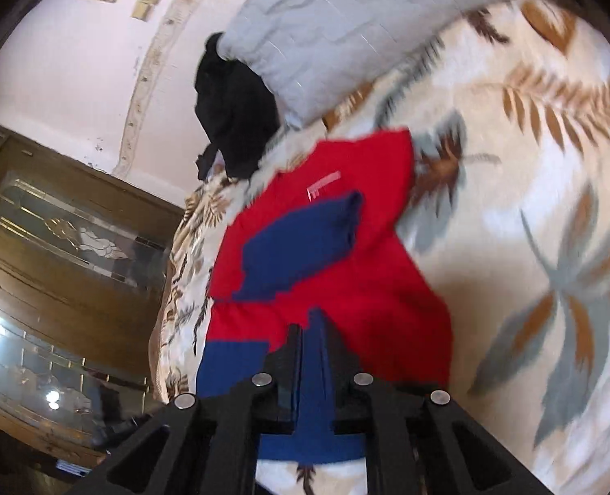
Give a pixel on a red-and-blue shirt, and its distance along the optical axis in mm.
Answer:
[326, 258], 250 mm

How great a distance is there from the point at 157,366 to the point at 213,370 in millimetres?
506

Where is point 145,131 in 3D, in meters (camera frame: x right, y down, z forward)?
(-0.797, -0.596, 0.972)

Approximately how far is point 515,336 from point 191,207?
1001 millimetres

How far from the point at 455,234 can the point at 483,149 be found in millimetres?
89

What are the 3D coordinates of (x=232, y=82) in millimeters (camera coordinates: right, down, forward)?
(-190, -440, 537)

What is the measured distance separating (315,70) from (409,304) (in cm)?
38.3

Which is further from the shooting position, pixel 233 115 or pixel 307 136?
pixel 233 115

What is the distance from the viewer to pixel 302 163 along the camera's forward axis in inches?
14.94

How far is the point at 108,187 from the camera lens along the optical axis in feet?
3.631

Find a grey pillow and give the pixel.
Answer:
(342,39)

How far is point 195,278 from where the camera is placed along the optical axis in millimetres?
632

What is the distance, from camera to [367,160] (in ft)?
0.827

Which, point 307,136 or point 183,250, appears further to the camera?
point 183,250

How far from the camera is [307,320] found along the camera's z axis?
0.250 meters

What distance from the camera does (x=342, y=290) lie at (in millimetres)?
224

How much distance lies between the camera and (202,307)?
20.30 inches

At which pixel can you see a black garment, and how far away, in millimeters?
(237, 112), 554 millimeters

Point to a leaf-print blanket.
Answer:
(525, 205)

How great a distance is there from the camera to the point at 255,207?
461 mm

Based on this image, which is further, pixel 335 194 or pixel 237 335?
pixel 237 335
